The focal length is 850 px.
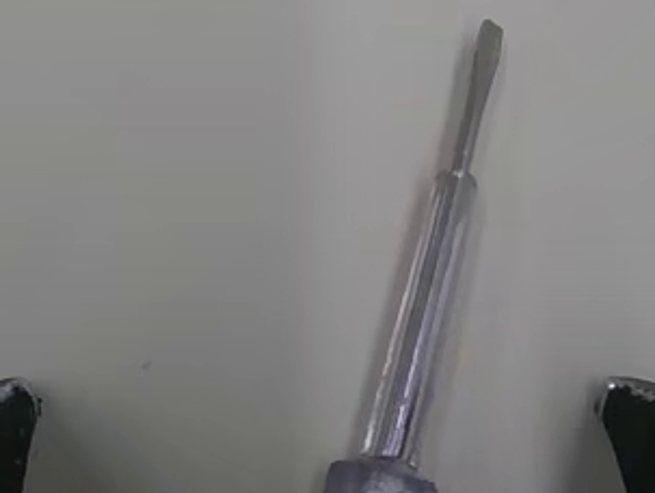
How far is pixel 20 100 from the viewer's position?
0.364 feet

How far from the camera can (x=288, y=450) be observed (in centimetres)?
9.7

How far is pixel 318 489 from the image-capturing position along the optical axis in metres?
0.096

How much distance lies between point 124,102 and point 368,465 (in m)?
0.057

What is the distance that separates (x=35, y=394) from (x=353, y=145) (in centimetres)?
5.1

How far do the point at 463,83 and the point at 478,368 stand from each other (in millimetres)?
39

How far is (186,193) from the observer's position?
0.108 m

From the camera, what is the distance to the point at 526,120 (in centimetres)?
11.5

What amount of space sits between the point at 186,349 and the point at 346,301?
20mm

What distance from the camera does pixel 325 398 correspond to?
0.100 metres

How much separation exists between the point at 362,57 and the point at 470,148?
0.019 meters

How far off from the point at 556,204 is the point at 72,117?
0.064 m

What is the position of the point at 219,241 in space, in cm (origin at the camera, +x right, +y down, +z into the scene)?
(-1.4, -0.1, 10.6)

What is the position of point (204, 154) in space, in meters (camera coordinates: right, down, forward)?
(-0.016, -0.012, 0.110)

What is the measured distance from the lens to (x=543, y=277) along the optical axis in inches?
4.24

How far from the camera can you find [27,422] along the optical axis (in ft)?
0.304

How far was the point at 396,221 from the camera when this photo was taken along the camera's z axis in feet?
0.357

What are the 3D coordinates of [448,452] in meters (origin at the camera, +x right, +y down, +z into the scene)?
(0.014, 0.025, 0.099)
